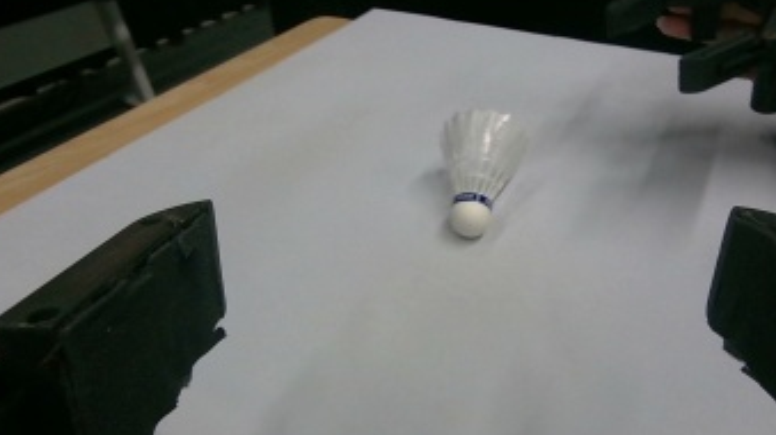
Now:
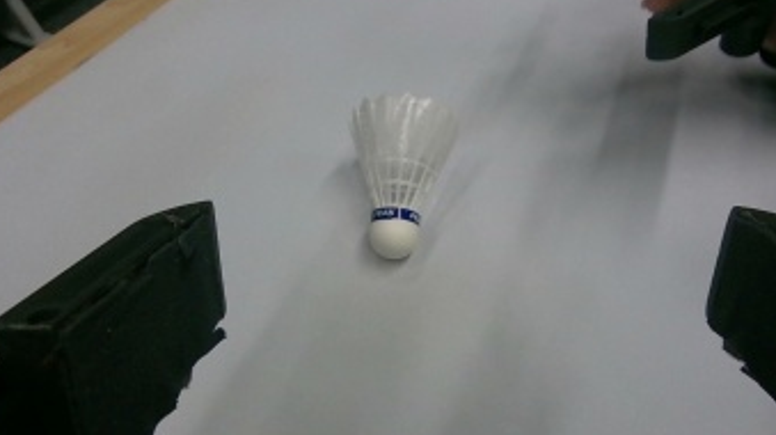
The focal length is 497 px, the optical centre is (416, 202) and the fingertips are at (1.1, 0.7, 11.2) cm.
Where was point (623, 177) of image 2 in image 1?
[666, 197]
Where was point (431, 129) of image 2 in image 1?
[508, 138]
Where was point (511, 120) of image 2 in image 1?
[571, 151]
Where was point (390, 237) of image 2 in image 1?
[468, 217]
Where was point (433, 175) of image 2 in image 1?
[505, 177]
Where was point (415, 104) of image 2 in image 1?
[496, 117]
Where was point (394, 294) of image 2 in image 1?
[467, 265]
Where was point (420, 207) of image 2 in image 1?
[493, 198]
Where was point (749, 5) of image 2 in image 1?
[758, 52]
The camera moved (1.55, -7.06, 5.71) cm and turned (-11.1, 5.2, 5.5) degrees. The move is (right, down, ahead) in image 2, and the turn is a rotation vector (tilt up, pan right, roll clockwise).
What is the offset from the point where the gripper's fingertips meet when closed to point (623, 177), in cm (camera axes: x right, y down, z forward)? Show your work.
Same point in image 1: (666, 197)
Lens distortion: small
With the camera's turn undone = (666, 197) rotated by (11.1, -5.2, -5.5) degrees = (611, 80)
Shift in y = 80 - 177 = -97 px
Pixels from centre = 80 - 202 = -122 px
Depth = (focal length * move down - pixels from centre * move ahead) / shift = (497 * (-7.06) - (-122) * 5.71) / (-97) = (-3508.82 - (-696.62)) / (-97) = -2812.2 / (-97) = 29.0 cm
Right of the camera = (x - centre x) * depth / focal length = (623 - 416) * 29.0 / 497 = 12.1 cm
Down from the camera = (y - centre y) * depth / focal length = (177 - 202) * 29.0 / 497 = -1.5 cm
Offset = (right, down, depth) - fingertips = (12.1, -1.5, 29.0) - (1.1, 0.7, 11.2) = (11.0, -2.2, 17.8) cm
Would closing now pinch that exact spot? no
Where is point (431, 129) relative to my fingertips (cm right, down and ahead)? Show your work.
Same point in image 1: (508, 138)
Lens distortion: small
With the camera's turn undone = (508, 138) rotated by (11.1, -5.2, -5.5) degrees = (454, 31)
Shift in y = 31 - 129 = -98 px
Pixels from centre = 31 - 202 = -171 px
Depth = (focal length * move down - pixels from centre * move ahead) / shift = (497 * (-7.06) - (-171) * 5.71) / (-98) = (-3508.82 - (-976.41)) / (-98) = -2532.41 / (-98) = 25.8 cm
Right of the camera = (x - centre x) * depth / focal length = (431 - 416) * 25.8 / 497 = 0.8 cm
Down from the camera = (y - centre y) * depth / focal length = (129 - 202) * 25.8 / 497 = -3.8 cm
Offset = (right, down, depth) - fingertips = (0.8, -3.8, 25.8) - (1.1, 0.7, 11.2) = (-0.3, -4.5, 14.6) cm
Would closing now pinch that exact spot? no
